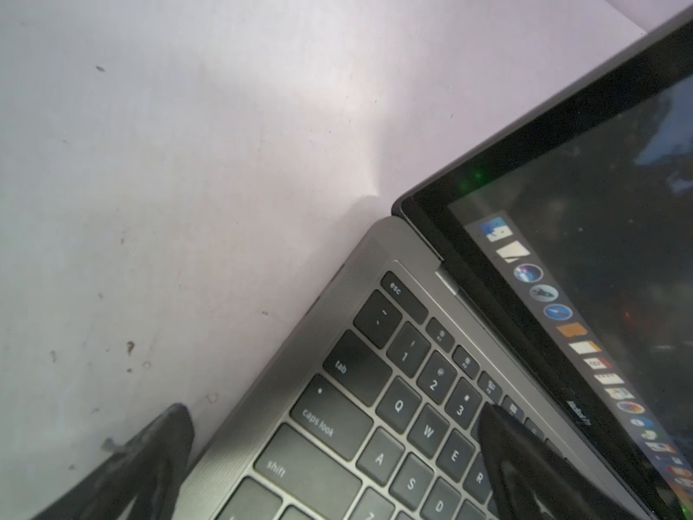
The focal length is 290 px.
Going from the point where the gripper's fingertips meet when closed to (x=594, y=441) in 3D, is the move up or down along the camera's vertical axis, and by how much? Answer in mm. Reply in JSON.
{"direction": "down", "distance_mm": 47}

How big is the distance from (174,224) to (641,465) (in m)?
0.264

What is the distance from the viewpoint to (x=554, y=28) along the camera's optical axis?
0.170m

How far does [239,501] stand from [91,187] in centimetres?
10.3

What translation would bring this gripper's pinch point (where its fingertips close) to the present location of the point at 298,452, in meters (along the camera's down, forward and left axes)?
(0.013, 0.005, 0.015)

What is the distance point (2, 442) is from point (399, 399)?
122 mm

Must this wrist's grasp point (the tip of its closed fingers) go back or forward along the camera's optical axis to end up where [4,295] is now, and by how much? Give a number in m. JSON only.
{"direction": "back", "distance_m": 0.018}

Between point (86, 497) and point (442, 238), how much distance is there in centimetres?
12.2

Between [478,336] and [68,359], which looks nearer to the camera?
[68,359]

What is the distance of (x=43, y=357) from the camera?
0.081m

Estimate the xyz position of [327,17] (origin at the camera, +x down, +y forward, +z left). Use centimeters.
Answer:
(-9.0, 11.4, 0.8)

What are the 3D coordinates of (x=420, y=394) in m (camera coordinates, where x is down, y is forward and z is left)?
(0.052, 0.122, -0.030)

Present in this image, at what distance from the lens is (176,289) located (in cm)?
9.4

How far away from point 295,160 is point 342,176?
0.76 inches

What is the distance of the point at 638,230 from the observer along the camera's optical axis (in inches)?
3.43

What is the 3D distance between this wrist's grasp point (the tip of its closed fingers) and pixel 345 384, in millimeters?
14

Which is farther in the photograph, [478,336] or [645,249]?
[478,336]

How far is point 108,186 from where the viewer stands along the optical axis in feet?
0.286

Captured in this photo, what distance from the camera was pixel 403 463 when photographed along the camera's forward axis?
119 mm

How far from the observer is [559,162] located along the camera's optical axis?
0.082 metres

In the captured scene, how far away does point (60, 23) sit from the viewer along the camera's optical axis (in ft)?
0.269

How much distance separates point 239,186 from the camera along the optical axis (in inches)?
3.99

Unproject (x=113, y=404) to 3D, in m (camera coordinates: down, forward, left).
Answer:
(0.041, 0.088, 0.072)

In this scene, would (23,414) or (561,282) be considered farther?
(561,282)
